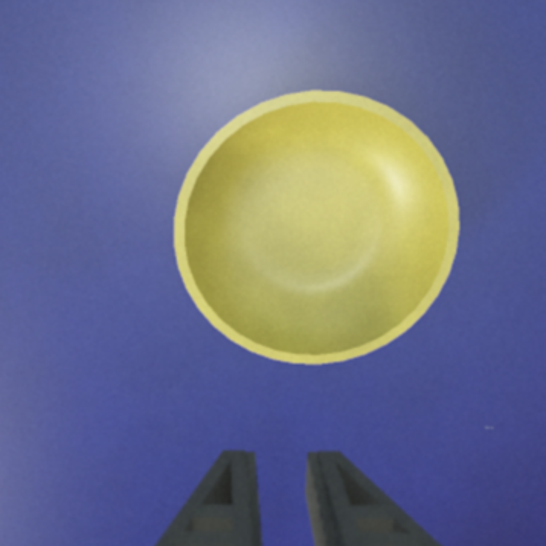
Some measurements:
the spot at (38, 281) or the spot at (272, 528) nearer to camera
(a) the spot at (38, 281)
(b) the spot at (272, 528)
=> a
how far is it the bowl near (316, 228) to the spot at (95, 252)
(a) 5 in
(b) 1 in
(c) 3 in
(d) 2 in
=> c
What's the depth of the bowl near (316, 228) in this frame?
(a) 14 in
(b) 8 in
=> b
